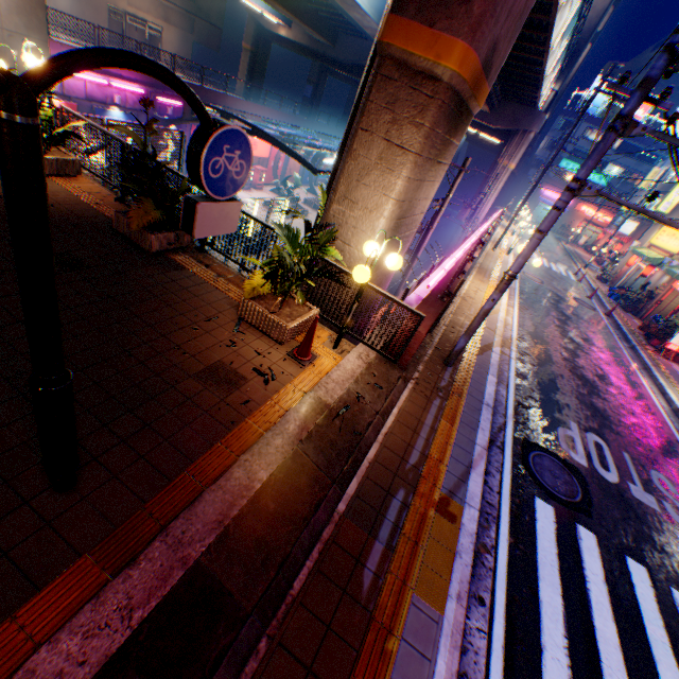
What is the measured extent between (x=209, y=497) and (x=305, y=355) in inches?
107

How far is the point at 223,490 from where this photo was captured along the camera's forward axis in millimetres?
3561

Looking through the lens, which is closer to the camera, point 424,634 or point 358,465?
point 424,634

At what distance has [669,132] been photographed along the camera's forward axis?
49188 mm

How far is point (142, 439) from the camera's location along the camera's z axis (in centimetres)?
374

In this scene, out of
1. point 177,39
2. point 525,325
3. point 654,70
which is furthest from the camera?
point 177,39

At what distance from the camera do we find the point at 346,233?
22.5 feet

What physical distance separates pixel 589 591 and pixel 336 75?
2360 inches

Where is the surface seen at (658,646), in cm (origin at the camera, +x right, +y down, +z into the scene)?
(419, 404, 446)

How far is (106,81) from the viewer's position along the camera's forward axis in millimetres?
19578

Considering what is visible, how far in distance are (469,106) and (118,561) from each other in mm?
8655

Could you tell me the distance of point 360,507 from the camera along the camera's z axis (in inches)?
167

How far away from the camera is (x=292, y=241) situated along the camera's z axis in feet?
19.0

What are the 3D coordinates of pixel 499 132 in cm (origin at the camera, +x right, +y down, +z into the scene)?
(1477, -1919, 3141)

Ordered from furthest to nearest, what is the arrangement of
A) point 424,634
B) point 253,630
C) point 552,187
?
1. point 552,187
2. point 424,634
3. point 253,630

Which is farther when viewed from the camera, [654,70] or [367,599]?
[654,70]

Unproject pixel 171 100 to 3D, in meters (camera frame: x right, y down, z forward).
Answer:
(-11.14, -15.86, 22.50)

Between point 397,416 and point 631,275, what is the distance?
29.9 m

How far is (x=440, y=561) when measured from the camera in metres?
4.07

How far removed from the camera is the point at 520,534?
16.7 feet

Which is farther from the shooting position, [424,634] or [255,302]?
[255,302]

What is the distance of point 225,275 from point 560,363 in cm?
1073

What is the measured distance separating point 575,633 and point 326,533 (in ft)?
11.2
